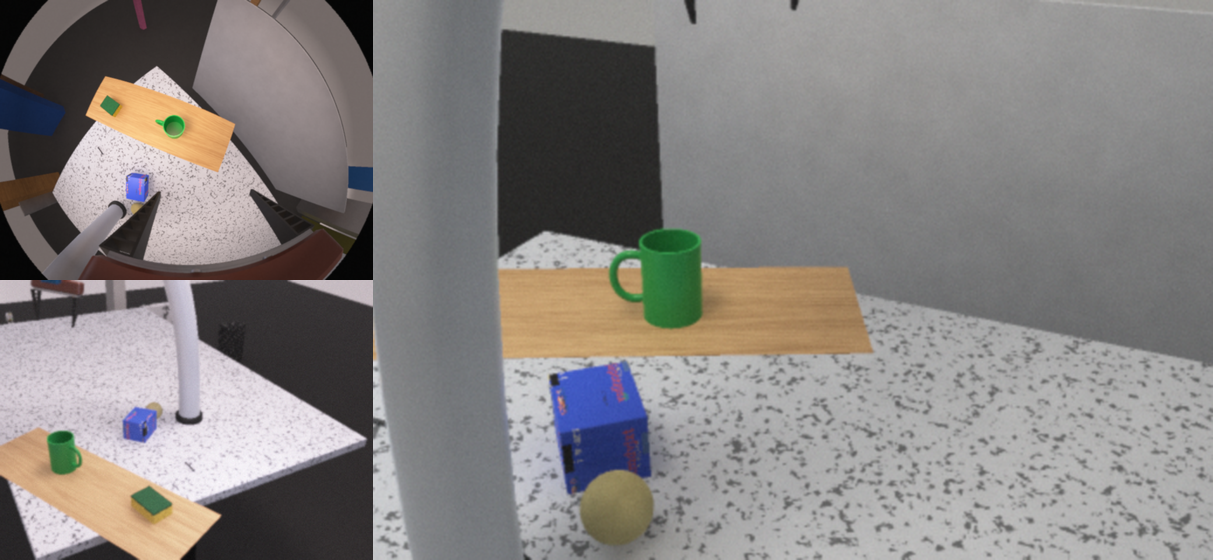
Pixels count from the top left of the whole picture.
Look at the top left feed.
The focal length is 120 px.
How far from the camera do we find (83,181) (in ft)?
1.39

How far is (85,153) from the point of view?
17.09 inches

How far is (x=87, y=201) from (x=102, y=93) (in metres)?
0.54

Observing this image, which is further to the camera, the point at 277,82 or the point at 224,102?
the point at 224,102

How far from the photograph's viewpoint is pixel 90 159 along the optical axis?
43.5cm

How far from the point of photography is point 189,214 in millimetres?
456

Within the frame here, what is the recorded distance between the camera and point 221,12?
32.0cm

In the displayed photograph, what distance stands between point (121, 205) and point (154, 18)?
2468 mm

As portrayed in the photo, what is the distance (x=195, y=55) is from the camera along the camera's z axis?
1.25 metres

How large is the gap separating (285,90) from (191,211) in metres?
0.70

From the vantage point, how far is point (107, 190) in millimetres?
433

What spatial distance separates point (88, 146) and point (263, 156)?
1359 millimetres

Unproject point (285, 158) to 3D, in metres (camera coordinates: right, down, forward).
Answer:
(0.785, 0.150, 0.742)

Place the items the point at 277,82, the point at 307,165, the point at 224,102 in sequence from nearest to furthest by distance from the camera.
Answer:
1. the point at 277,82
2. the point at 307,165
3. the point at 224,102

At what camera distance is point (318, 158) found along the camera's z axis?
42.1 cm

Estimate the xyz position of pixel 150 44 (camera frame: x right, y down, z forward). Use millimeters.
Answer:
(-481, -1259, 1222)

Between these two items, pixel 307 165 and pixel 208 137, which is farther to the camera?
pixel 307 165

